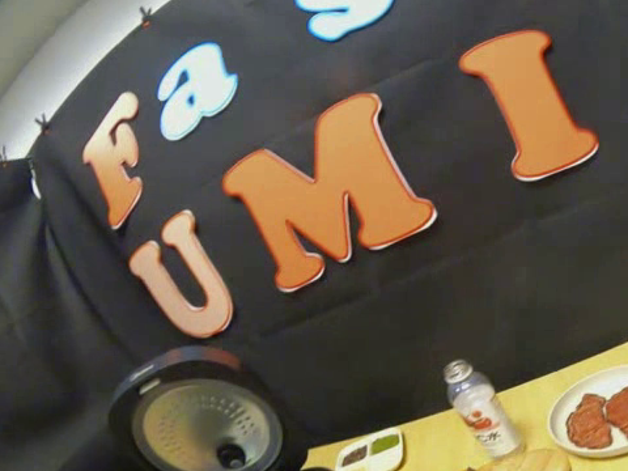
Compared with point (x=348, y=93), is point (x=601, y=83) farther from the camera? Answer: Nope
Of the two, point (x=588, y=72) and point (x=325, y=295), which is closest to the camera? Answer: Point (x=588, y=72)
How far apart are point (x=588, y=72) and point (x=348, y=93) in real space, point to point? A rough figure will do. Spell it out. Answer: Forty-three centimetres
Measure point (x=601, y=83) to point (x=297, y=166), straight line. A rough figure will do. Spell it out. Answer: Fifty-eight centimetres
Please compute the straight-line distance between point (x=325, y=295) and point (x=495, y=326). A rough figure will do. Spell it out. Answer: Thirty-four centimetres
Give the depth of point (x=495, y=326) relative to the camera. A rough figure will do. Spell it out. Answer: Seventy-one centimetres
